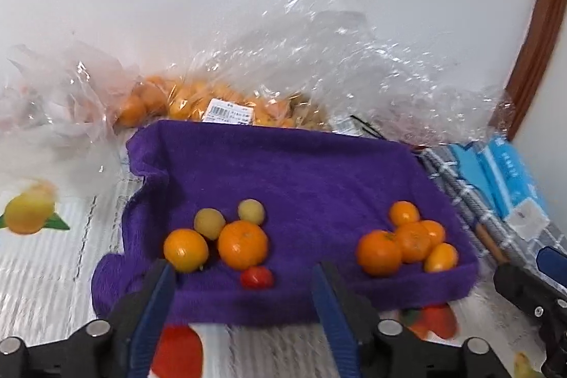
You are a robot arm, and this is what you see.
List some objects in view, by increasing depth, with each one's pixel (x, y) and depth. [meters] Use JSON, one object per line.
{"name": "orange fruit", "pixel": [187, 251], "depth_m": 0.230}
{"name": "red tomato", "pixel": [256, 277], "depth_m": 0.230}
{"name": "orange fruit", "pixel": [242, 245], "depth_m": 0.241}
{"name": "orange fruit", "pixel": [378, 253], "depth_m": 0.252}
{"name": "orange fruit", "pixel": [444, 256], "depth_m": 0.262}
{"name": "orange fruit", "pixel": [414, 241], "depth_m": 0.270}
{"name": "orange fruit", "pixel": [436, 232], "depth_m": 0.284}
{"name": "orange fruit", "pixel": [403, 212], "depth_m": 0.305}
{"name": "purple towel", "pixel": [319, 193], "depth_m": 0.341}
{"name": "orange fruit", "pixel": [133, 113], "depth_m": 0.367}
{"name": "orange fruit", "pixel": [181, 106], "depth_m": 0.393}
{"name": "orange fruit", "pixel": [155, 100], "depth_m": 0.394}

